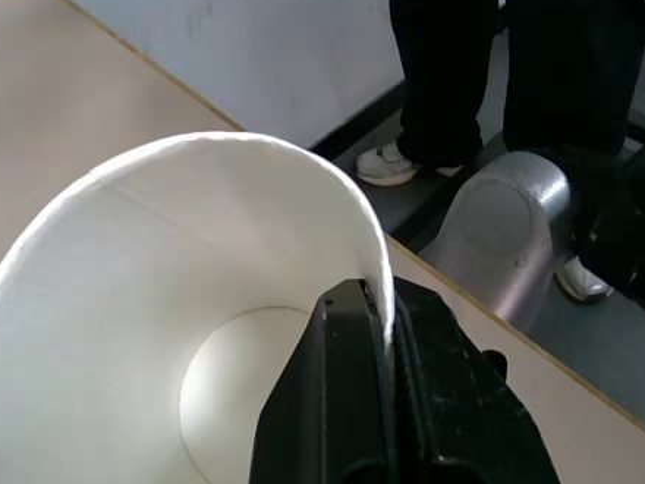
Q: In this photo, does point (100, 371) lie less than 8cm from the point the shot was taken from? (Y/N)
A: N
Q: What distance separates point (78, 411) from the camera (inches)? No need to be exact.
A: Its depth is about 4in.
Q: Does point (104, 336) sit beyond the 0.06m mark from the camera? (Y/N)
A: Y
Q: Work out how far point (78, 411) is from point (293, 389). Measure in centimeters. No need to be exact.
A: About 6cm.
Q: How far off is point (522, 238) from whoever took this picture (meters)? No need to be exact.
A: Its depth is about 0.37m.
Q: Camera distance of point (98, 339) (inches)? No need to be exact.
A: Its depth is about 4in.
